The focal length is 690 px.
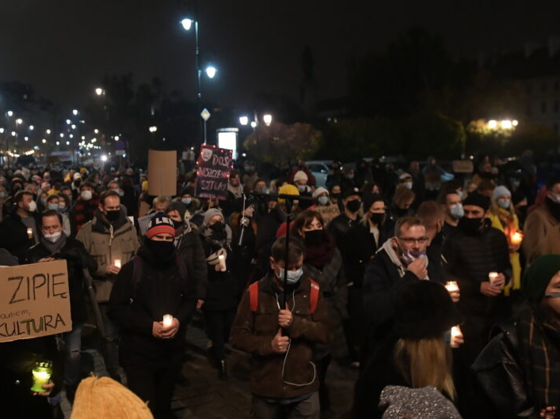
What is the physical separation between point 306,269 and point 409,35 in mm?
54915

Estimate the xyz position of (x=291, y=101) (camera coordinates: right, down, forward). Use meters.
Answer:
(1.13, -11.24, 71.57)

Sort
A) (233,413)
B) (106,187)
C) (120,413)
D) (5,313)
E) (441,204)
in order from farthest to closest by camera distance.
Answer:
1. (106,187)
2. (441,204)
3. (233,413)
4. (5,313)
5. (120,413)

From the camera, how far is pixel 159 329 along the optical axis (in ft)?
16.9

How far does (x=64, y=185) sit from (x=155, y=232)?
12.8 m

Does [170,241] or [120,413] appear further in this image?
[170,241]

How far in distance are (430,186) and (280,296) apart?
44.4 ft

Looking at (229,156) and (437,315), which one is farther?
(229,156)

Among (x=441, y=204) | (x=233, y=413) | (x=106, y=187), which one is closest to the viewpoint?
(x=233, y=413)

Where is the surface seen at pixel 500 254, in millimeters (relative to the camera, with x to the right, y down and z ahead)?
(2007, 416, 6408)

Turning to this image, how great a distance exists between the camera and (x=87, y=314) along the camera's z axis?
6.83 m

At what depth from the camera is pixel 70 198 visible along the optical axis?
13.5m

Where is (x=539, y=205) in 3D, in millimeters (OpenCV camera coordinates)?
(3458, -59, 9418)

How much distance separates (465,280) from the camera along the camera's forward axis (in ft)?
20.6

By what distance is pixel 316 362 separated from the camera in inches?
204

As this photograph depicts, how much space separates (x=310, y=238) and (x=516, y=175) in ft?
52.8

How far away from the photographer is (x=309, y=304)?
187 inches

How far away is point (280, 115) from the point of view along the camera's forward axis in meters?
69.1

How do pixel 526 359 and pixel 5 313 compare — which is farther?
pixel 5 313

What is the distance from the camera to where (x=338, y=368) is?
774cm

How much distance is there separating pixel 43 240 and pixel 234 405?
2.44 m

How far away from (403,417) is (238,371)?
16.9ft

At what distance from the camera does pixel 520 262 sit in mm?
7877
